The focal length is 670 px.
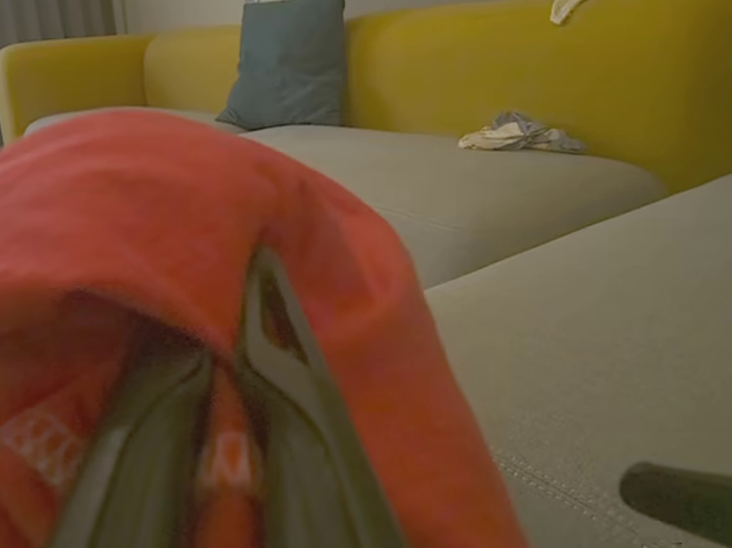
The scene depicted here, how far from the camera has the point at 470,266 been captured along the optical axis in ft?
3.480

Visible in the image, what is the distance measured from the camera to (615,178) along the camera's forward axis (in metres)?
1.265

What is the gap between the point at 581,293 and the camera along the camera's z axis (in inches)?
28.10

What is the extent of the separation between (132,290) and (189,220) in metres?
0.015

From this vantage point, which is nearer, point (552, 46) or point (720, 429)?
point (720, 429)

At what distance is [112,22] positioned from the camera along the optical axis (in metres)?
3.547

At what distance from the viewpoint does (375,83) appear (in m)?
1.858

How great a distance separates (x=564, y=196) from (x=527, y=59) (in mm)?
508

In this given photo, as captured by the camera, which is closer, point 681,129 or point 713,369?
point 713,369

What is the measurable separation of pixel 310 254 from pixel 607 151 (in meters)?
1.454

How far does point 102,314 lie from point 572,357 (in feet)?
1.831

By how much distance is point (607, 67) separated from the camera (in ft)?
4.651

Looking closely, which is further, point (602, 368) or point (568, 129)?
point (568, 129)

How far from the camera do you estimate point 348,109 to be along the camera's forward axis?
1.947 m

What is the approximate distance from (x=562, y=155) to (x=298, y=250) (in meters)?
1.337

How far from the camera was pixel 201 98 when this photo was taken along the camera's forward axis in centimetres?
248.8

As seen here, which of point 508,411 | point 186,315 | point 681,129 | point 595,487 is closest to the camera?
point 186,315

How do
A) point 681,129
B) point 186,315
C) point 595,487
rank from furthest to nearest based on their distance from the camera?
1. point 681,129
2. point 595,487
3. point 186,315

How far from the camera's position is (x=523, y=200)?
112.6 cm

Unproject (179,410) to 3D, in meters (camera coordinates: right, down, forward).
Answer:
(-0.021, 0.016, 0.076)

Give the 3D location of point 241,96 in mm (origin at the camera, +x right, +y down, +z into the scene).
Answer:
(-395, -562, 2052)

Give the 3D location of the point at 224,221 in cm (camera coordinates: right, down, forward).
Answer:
(-2.0, -0.7, 9.1)

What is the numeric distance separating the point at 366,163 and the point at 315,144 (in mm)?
268
